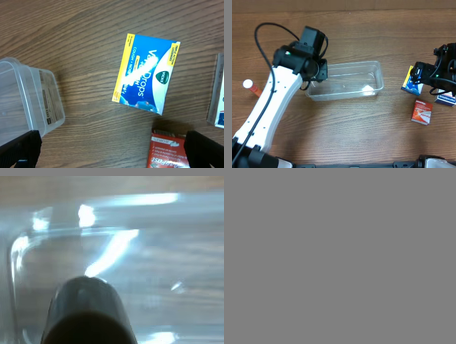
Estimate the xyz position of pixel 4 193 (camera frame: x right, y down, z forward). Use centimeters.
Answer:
(-9.1, -5.6, 27.1)

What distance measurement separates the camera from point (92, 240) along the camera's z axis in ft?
0.925

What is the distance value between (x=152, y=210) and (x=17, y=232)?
0.118m

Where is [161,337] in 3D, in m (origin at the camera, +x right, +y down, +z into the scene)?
(0.045, 0.071, 0.293)

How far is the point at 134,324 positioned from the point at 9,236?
0.441ft

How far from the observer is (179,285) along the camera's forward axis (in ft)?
0.965

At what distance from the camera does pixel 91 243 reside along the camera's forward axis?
0.925 feet

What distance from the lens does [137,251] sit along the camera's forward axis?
288 mm

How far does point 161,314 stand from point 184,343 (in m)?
0.036

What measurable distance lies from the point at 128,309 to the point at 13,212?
0.131 meters

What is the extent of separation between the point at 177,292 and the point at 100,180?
0.390 feet

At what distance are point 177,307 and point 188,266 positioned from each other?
0.123 feet

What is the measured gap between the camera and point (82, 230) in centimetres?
28.1

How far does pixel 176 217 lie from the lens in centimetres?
29.3

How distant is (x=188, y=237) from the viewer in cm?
29.4

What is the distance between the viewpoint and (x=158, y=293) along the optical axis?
291 millimetres

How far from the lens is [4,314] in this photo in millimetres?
271

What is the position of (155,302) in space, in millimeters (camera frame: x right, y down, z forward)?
(39, 38, 291)
